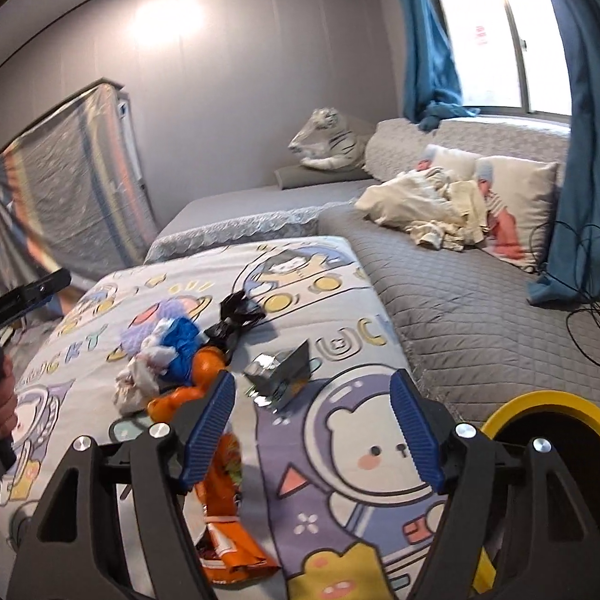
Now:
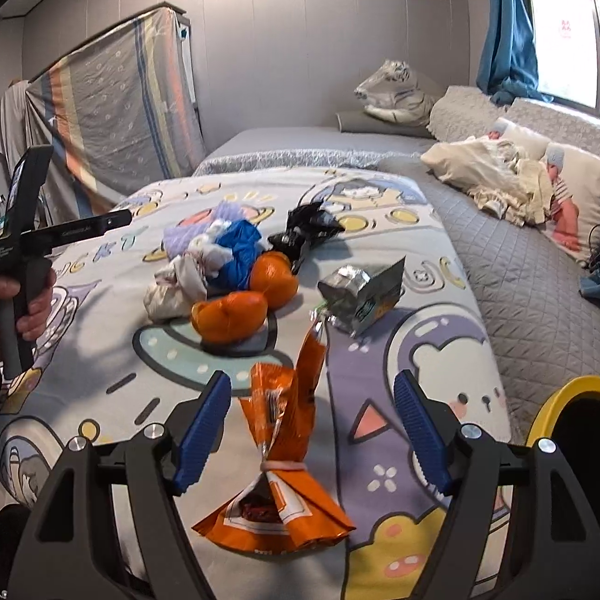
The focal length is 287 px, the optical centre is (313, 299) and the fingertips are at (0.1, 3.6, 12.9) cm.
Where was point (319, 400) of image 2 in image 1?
[250, 467]
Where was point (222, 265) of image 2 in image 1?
[168, 363]
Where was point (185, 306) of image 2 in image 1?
[144, 402]
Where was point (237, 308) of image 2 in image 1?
[180, 403]
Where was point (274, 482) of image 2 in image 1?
[211, 531]
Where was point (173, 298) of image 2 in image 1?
[134, 396]
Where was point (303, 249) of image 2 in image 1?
[229, 341]
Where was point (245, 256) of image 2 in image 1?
[187, 351]
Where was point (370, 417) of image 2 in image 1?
[292, 477]
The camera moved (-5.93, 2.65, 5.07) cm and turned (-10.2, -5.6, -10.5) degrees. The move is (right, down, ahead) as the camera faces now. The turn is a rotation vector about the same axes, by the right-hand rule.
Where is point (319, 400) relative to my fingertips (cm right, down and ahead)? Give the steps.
In image 1: (250, 467)
Lens distortion: too large to triangulate
Depth ~ 19.7 cm
Right of the camera ~ 0.4 cm
Down from the camera ~ 7.2 cm
Offset = (right, down, depth) - fingertips = (0.4, 7.2, 19.7) - (0.1, 3.6, 12.9) = (0.3, 3.6, 6.8) cm
Between the fingers? no
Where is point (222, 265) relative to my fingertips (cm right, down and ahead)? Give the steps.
In image 1: (168, 363)
Lens distortion: too large to triangulate
Depth ~ 29.1 cm
Right of the camera ~ -9.7 cm
Down from the camera ~ -3.6 cm
Offset = (right, down, depth) - fingertips = (-9.7, -3.6, 29.1) - (0.1, 3.6, 12.9) = (-9.8, -7.2, 16.2) cm
Between the fingers? no
